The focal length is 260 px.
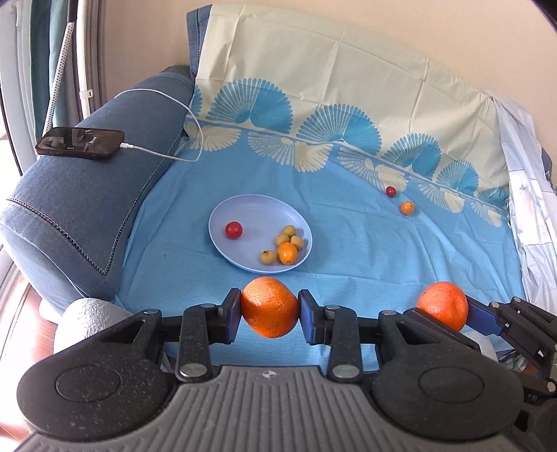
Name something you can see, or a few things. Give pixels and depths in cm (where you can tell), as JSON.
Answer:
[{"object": "red cherry tomato", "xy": [233, 229], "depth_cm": 45.0}, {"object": "white cable", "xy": [188, 109]}, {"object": "phone", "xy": [81, 144], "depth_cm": 30.5}, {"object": "kumquat", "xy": [288, 252], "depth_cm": 43.7}, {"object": "small orange fruit", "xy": [406, 207], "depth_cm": 62.3}, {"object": "blue armrest", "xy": [87, 195], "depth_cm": 28.7}]

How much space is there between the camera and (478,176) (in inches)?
31.92

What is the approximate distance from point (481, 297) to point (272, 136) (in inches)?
29.25

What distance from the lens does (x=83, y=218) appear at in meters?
0.272

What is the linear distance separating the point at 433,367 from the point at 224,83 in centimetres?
76.7

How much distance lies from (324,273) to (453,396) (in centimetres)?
42.1

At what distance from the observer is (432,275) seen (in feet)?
1.661

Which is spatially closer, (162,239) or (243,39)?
(162,239)

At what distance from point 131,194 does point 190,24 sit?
0.577 metres

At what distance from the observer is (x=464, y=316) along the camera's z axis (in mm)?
117

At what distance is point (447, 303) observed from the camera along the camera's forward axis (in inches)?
4.72

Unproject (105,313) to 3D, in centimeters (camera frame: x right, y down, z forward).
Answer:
(-20.1, 9.8, 25.7)

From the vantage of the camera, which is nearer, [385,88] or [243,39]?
[243,39]

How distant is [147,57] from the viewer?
724mm

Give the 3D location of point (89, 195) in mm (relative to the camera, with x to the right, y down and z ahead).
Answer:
(-249, -51, 290)

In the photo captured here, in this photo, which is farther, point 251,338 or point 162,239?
point 162,239

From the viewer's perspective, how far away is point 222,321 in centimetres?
10.3

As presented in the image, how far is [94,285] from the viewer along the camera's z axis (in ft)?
0.937
